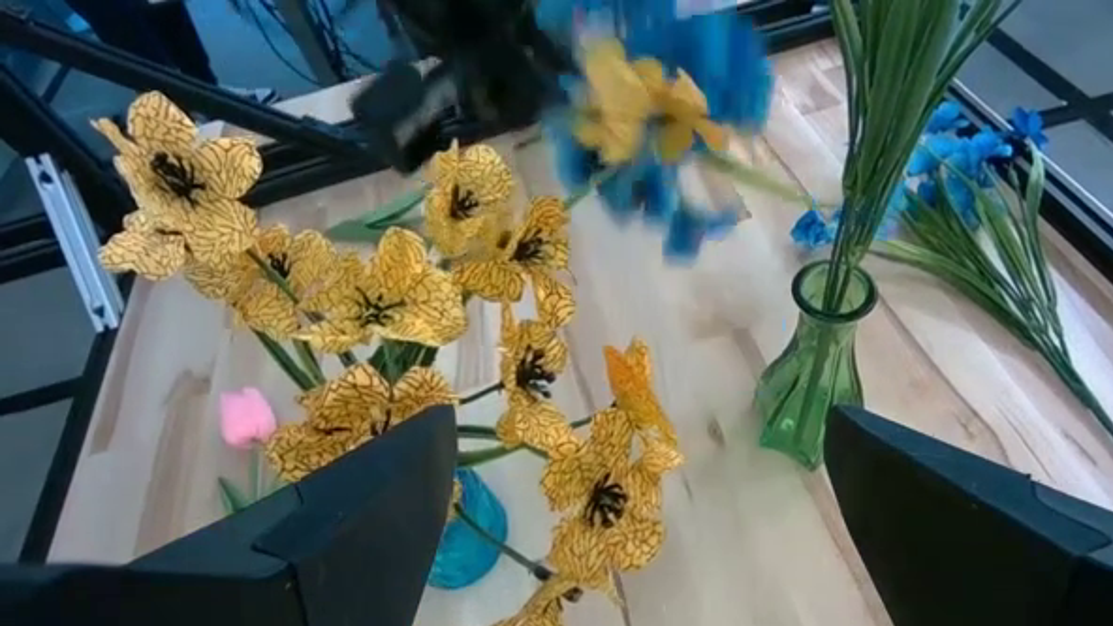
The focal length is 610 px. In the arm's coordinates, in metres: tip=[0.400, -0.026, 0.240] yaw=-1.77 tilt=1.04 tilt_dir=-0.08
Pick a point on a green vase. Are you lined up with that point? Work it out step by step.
Green vase: pixel (811, 382)
Going straight down, the gripper lands: below the image
Gap right in the image ≈ 0.066 m
Gap up in the image ≈ 0.121 m
Image right, in the arm's axes = (cos(yaw), sin(yaw)) = (cos(-1.77), sin(-1.77)) = (-0.198, -0.980)
Image up, in the arm's axes = (-sin(yaw), cos(yaw)) = (0.980, -0.198)
Move = gap right * image right + gap up * image up = 0.066 * (-0.198, -0.980) + 0.121 * (0.980, -0.198) = (0.106, -0.089) m
Goal = tip + move = (0.400, -0.026) + (0.106, -0.089) = (0.506, -0.115) m
Distance to move = sqrt(0.106^2 + (-0.089)^2) = 0.138 m
Lined up (within 0.02 m)? 0.138 >= 0.02, so no
